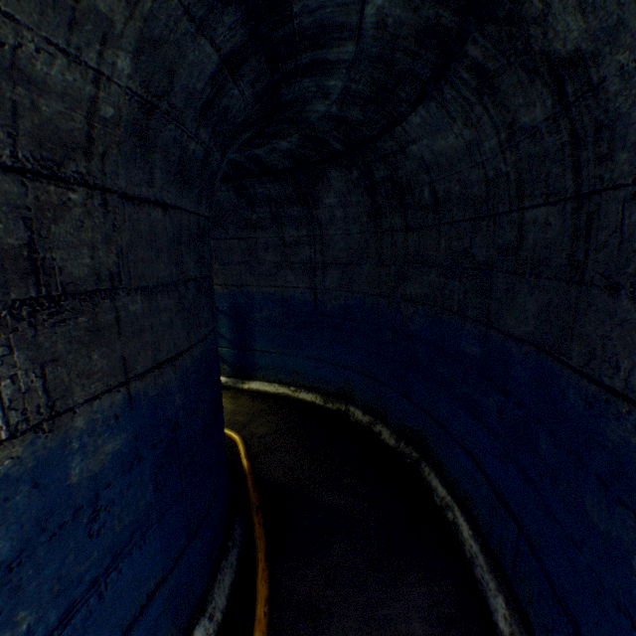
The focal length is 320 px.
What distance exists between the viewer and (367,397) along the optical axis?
151 inches

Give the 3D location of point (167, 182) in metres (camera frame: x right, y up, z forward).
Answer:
(-0.63, 0.57, 1.33)

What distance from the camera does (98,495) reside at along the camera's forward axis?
1.08m

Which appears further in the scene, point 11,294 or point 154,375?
point 154,375

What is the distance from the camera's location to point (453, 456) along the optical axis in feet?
8.25

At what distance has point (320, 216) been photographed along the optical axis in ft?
12.6

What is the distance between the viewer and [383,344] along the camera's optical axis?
3.50 meters

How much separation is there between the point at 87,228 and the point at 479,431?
7.85 ft

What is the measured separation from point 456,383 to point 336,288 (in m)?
1.93

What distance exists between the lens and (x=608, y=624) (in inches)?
42.0

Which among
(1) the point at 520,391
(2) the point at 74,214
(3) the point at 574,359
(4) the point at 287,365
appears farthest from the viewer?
(4) the point at 287,365

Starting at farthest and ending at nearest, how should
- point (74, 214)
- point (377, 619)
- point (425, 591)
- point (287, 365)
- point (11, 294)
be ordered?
point (287, 365) > point (425, 591) > point (377, 619) > point (74, 214) > point (11, 294)

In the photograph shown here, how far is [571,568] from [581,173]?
60.8 inches

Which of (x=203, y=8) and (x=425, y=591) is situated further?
(x=425, y=591)

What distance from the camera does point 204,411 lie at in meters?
1.79

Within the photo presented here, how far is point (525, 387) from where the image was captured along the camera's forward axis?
5.39ft

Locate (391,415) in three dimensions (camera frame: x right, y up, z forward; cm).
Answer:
(80, -108, 350)

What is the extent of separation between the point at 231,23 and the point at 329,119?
1.43 metres

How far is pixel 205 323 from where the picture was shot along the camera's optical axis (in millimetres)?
1805

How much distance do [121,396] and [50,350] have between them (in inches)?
12.7

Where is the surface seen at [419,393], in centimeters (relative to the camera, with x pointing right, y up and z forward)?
(96, -71, 300)

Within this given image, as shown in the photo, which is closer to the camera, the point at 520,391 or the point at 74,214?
the point at 74,214

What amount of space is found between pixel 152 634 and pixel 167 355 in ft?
3.93
